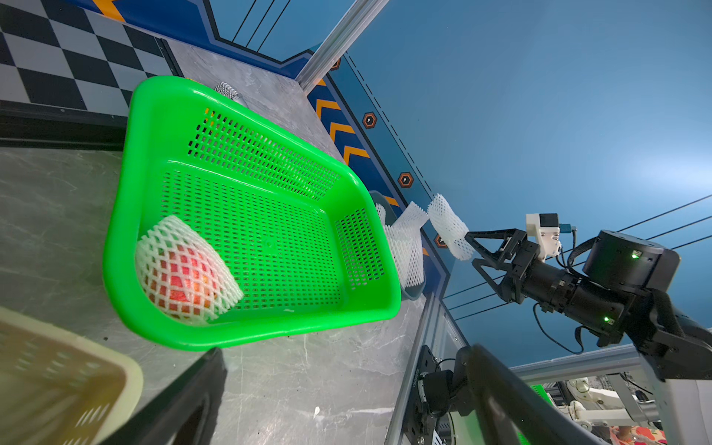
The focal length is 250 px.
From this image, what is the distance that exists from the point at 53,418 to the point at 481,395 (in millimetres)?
270

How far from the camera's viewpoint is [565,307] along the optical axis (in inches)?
14.16

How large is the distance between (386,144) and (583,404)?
126.0 cm

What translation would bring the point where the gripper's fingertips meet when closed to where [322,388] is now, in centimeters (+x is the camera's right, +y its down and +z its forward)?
(-3.5, 16.4, 24.1)

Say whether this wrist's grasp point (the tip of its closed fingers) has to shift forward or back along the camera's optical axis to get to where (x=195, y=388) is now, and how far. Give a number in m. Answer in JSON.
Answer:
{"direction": "back", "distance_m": 0.022}

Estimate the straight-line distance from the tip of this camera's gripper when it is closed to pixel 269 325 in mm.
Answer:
140

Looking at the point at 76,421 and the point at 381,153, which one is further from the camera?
the point at 381,153

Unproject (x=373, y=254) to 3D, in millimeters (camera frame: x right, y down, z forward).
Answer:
(45, 60, 451)

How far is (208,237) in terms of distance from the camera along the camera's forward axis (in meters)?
0.31

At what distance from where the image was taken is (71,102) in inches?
9.17

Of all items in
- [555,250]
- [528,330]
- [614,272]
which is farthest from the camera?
[528,330]

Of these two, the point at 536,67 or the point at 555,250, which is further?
the point at 536,67

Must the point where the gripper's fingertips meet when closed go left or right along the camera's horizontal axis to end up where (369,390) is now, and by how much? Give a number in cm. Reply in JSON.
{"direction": "right", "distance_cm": 3.4}

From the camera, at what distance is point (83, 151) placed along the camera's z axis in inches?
10.06

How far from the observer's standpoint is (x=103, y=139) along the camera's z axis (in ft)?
0.85

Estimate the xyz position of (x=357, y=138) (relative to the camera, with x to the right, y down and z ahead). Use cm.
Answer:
(2.7, -22.9, 76.7)

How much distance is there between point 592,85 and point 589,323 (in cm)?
46.4

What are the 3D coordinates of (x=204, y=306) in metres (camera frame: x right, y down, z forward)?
(-0.125, 0.072, 0.216)

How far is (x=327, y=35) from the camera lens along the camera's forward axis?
69.0 centimetres

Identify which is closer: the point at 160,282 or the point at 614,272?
the point at 160,282

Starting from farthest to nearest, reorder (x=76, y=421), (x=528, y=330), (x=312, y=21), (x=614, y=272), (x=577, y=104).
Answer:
(x=528, y=330)
(x=312, y=21)
(x=577, y=104)
(x=614, y=272)
(x=76, y=421)

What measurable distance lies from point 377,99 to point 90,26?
0.58 metres

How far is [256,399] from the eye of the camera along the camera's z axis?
0.27 meters

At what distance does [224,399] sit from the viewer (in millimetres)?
248

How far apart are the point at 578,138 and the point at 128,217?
0.77m

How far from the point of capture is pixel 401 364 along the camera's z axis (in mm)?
488

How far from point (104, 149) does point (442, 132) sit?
66.1 cm
